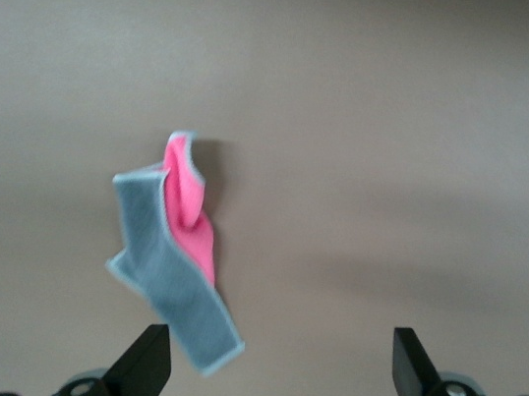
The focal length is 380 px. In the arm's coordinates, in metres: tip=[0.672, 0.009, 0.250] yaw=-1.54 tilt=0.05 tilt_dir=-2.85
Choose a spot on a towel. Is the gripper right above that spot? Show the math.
Towel: at (175, 258)
Going straight down, the gripper lands at: (294, 213)
Error right in the image ≈ -0.126 m
Error up in the image ≈ -0.043 m
Image right, in the arm's axes = (cos(yaw), sin(yaw)) = (cos(-1.54), sin(-1.54)) = (0.031, -1.000)
Image up, in the arm's axes = (-sin(yaw), cos(yaw)) = (1.000, 0.031)
Move = error right × image right + error up × image up = -0.126 × (0.031, -1.000) + (-0.043) × (1.000, 0.031) = (-0.047, 0.125) m
Goal = tip + move = (0.672, 0.009) + (-0.047, 0.125) = (0.625, 0.134) m
Distance to move = √((-0.047)² + 0.125²) = 0.134 m
Lined up (within 0.02 m)? 0.134 ≥ 0.02, so no
